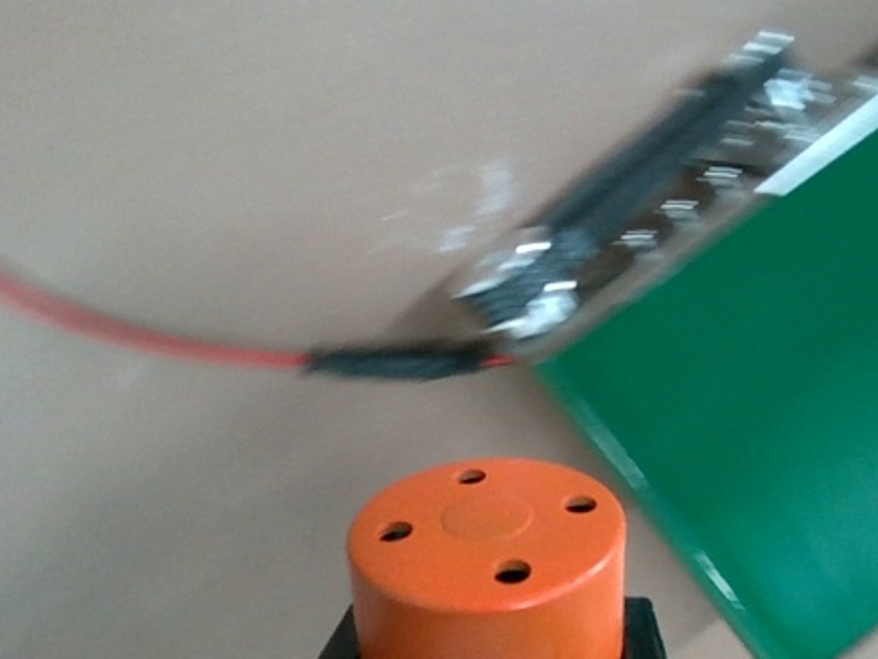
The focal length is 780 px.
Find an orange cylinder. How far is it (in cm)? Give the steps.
Pixel: (489, 559)
Endpoints: (360, 638), (621, 638)
Span in the image = 621 - 360 = 261 px
Real span: about 4.2 cm
Distance from the camera = focal length * real span / span in the image = 780 * 4.2 / 261 = 12.6 cm
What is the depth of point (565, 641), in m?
0.114
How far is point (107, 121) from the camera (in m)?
0.228
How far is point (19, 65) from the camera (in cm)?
21.9
